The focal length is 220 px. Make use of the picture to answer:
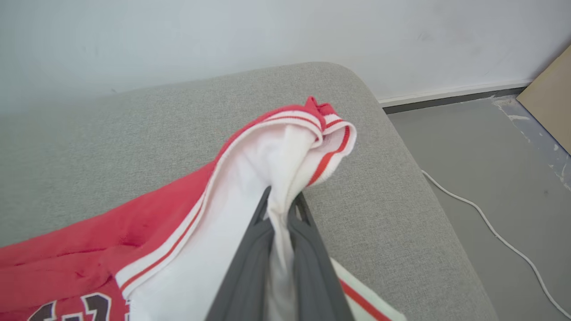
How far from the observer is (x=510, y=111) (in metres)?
0.76

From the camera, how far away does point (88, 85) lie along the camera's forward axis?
455 millimetres

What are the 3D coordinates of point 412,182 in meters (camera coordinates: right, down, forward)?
(0.153, 0.005, 0.262)

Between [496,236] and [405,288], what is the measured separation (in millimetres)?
538

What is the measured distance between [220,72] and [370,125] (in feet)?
1.20

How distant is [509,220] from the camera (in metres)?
0.56

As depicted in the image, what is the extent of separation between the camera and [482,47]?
582mm

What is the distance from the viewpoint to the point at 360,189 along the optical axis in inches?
9.87

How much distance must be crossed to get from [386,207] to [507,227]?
1.886 ft

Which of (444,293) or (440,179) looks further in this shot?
(440,179)

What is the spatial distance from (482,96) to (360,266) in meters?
0.94

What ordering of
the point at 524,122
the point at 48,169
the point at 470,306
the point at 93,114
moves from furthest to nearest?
the point at 524,122 → the point at 93,114 → the point at 48,169 → the point at 470,306

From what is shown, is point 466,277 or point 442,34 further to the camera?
point 442,34

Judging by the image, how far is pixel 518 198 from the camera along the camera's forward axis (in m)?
0.59

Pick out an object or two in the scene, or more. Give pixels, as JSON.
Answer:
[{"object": "white cable", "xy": [505, 242]}, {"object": "tan board", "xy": [551, 96]}]

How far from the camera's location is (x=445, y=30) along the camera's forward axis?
0.52m

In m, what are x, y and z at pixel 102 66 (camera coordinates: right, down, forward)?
(-0.369, -0.226, 0.431)

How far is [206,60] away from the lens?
0.47 m
